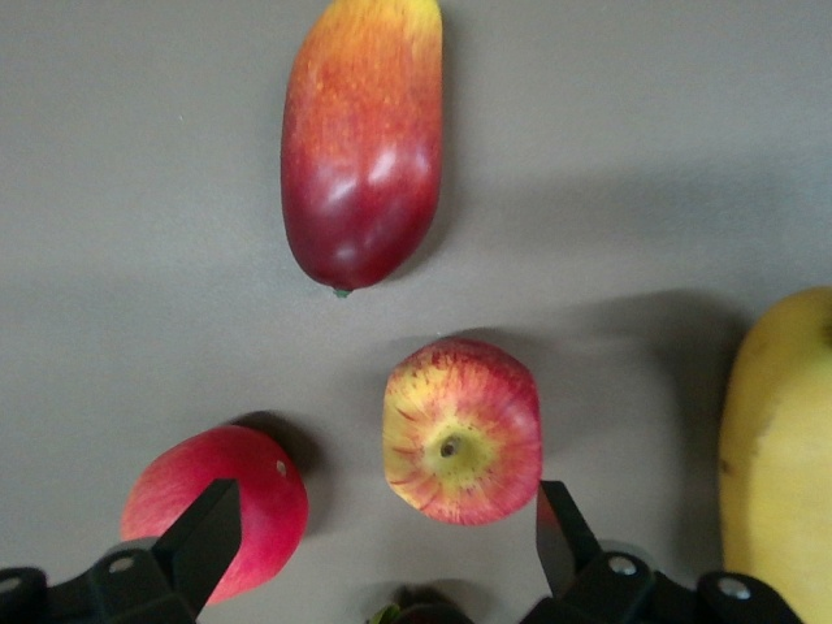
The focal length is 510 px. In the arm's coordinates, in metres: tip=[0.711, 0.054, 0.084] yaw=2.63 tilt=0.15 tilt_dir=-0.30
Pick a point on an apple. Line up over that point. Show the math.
Apple: pixel (460, 438)
Going straight down, the gripper lands at: (402, 475)
Offset right in the picture ≈ 0.022 m
Offset up in the picture ≈ 0.012 m
Picture right, in the arm's axes = (cos(yaw), sin(yaw)) = (cos(2.63), sin(2.63)) = (-0.872, 0.490)
Picture up, in the arm's axes = (-sin(yaw), cos(yaw)) = (-0.490, -0.872)
Move = offset right · picture right + offset up · picture up = 0.022 · (-0.872, 0.490) + 0.012 · (-0.490, -0.872) = (-0.025, 0.000) m
Target = tip + move = (0.711, 0.054) + (-0.025, 0.000) = (0.686, 0.054) m
Distance to move = √((-0.025)² + 0.000²) = 0.025 m
Lined up already (within 0.02 m)? 0.025 ≥ 0.02, so no
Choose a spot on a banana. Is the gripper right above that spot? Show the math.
Banana: pixel (775, 429)
Going straight down, the gripper lands at: (402, 475)
Offset right in the picture ≈ 0.139 m
Offset up in the picture ≈ 0.014 m
Picture right, in the arm's axes = (cos(yaw), sin(yaw)) = (cos(2.63), sin(2.63)) = (-0.872, 0.490)
Picture up, in the arm's axes = (-sin(yaw), cos(yaw)) = (-0.490, -0.872)
Move = offset right · picture right + offset up · picture up = 0.139 · (-0.872, 0.490) + 0.014 · (-0.490, -0.872) = (-0.128, 0.056) m
Target = tip + move = (0.711, 0.054) + (-0.128, 0.056) = (0.583, 0.110) m
Distance to move = √((-0.128)² + 0.056²) = 0.140 m
Lined up (within 0.02 m)? 0.140 ≥ 0.02, so no
